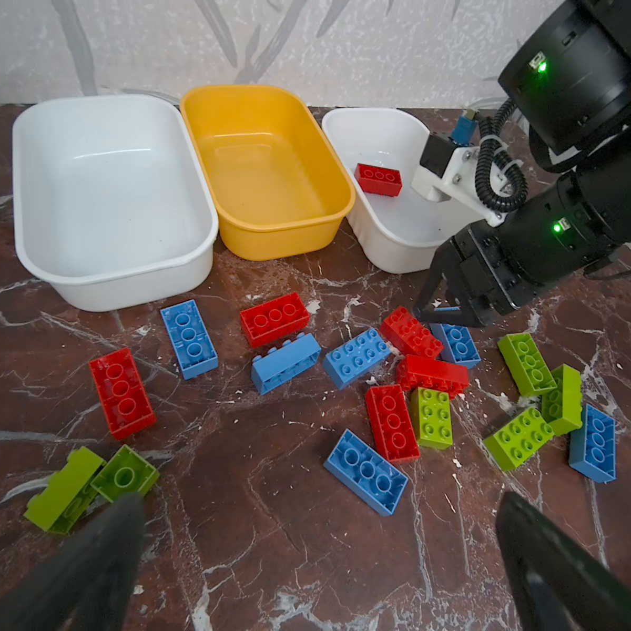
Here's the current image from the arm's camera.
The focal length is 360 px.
What length does the red lego at (129, 413) have? Measure in centimetres.
6.9cm
What's the camera depth reading for the red lego at (129, 413)? Measure in centimetres.
28.2cm
which one closer to camera, the yellow tub at (283, 191) or the blue brick at (357, 465)?
the blue brick
Straight-line distance, the yellow tub at (283, 191) to the blue brick at (357, 465)? Measure in centimetres.
33.5cm
